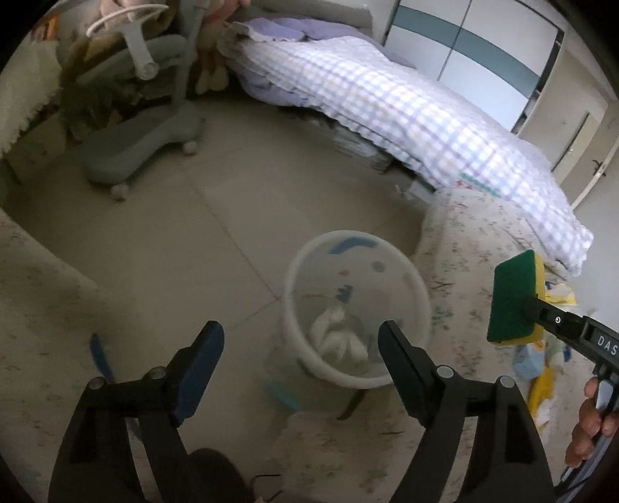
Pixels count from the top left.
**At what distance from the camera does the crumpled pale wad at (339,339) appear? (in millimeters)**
318 millimeters

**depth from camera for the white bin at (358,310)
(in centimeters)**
38 centimeters

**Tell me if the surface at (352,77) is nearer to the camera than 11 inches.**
nope

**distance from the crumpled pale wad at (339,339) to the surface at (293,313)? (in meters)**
0.13 meters

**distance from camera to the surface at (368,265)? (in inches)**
13 inches

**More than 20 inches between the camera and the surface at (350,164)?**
yep

